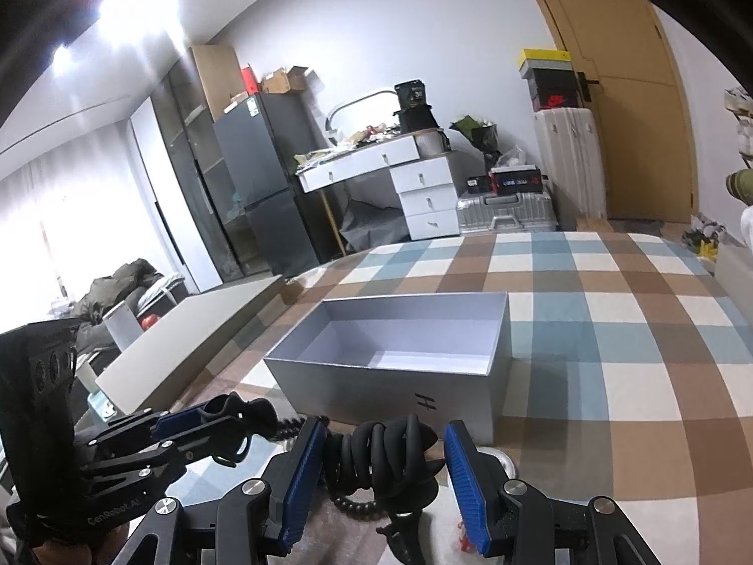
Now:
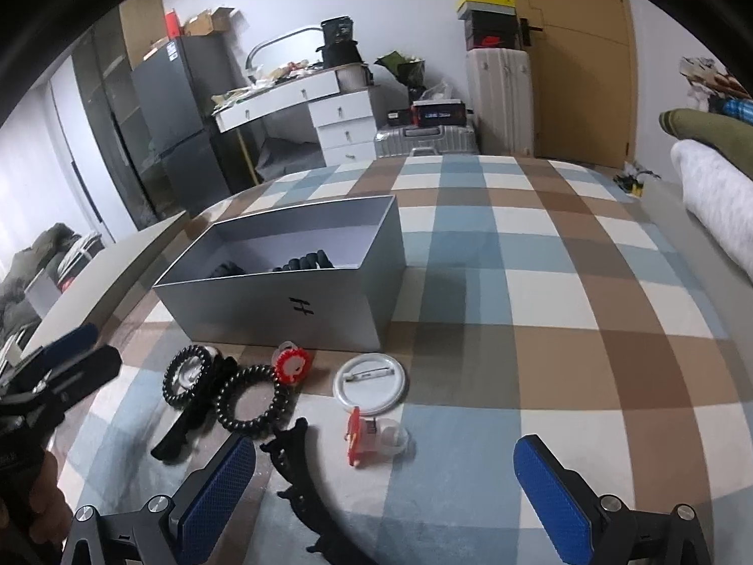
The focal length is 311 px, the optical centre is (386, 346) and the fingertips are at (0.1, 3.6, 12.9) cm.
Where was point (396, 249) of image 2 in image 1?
[506, 344]
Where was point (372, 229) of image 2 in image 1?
[486, 326]
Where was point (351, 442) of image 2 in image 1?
[464, 530]
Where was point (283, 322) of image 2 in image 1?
[402, 413]
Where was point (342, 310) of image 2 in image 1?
[465, 408]
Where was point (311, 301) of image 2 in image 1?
[435, 398]
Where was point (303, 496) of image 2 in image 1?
out of view
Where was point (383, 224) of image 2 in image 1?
[501, 326]
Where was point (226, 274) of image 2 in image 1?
[345, 360]
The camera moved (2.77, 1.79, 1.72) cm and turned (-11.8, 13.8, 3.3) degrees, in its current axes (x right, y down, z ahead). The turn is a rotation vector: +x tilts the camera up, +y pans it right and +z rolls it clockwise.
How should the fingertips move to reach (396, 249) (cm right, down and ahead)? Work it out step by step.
Match in image 1: (506, 344)
Lens distortion: too large to triangulate
Estimated depth ≈ 21.4 cm
Right of the camera ≈ 0.7 cm
Down from the camera ≈ -6.9 cm
From the fingertips = (right, down, depth) - fingertips = (0.7, -6.9, 21.4) - (0.1, 3.6, 12.9) = (0.6, -10.5, 8.5) cm
If I closed now, would that point be between the fingertips? no
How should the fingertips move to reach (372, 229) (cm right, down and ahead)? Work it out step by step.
Match in image 1: (486, 326)
Lens distortion: too large to triangulate
Estimated depth ≈ 23.0 cm
Right of the camera ≈ -1.1 cm
Down from the camera ≈ -9.1 cm
From the fingertips = (right, down, depth) - fingertips = (-1.1, -9.1, 23.0) - (0.1, 3.6, 12.9) = (-1.2, -12.7, 10.1) cm
If I closed now, would that point be between the fingertips? no
